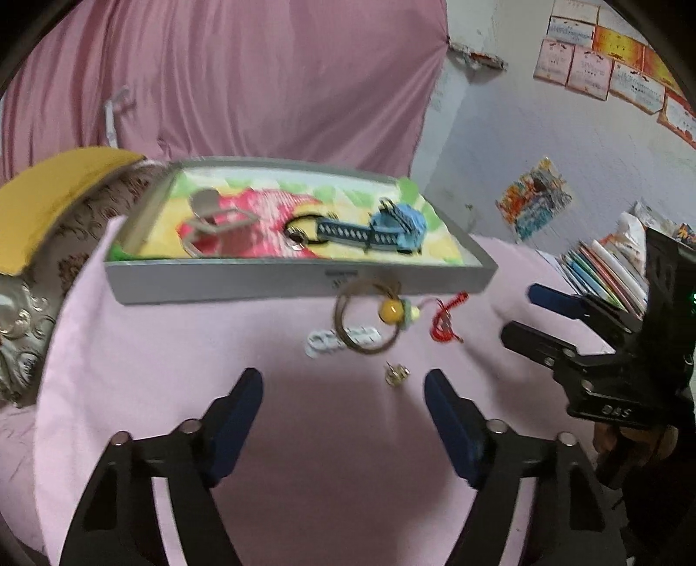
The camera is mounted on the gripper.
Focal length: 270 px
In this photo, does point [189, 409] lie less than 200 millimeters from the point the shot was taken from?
Yes.
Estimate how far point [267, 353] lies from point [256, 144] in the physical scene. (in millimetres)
It comes to 1219 millimeters.
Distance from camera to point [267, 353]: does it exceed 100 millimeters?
Yes.
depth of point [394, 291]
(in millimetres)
196 millimeters from the camera.
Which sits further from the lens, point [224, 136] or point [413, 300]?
The farther one is point [224, 136].
